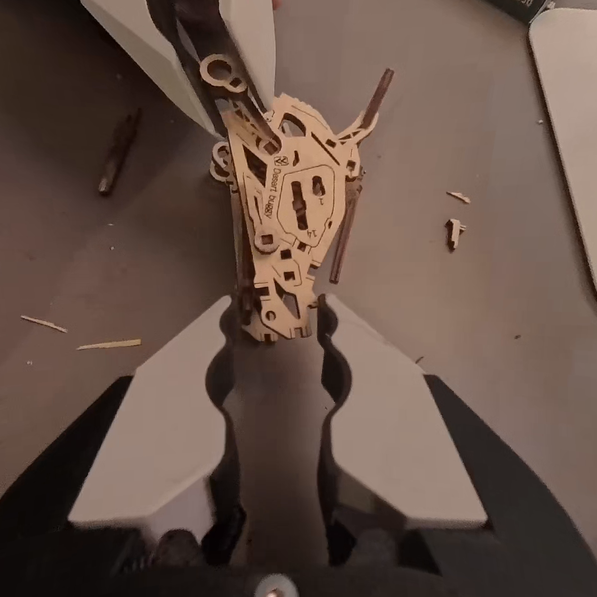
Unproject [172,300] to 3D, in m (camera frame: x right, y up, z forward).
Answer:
(-0.059, -0.002, 0.174)

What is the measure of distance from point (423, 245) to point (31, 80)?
0.230 m

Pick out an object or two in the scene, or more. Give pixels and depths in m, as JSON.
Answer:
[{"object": "wooden model", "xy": [288, 219], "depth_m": 0.143}, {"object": "grey table", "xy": [480, 363], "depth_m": 0.178}]

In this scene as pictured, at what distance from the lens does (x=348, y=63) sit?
24.5 centimetres

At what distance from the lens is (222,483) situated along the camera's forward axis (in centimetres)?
6.7

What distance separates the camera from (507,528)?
0.060 metres

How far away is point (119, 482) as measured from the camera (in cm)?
6.3

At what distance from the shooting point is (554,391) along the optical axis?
17.7 centimetres

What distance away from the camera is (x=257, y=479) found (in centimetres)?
14.7

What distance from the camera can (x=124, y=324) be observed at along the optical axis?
16.7 centimetres

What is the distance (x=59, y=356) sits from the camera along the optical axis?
0.517 ft

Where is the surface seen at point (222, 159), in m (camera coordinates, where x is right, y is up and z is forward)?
(-0.037, 0.064, 0.186)

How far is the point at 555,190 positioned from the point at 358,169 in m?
0.134
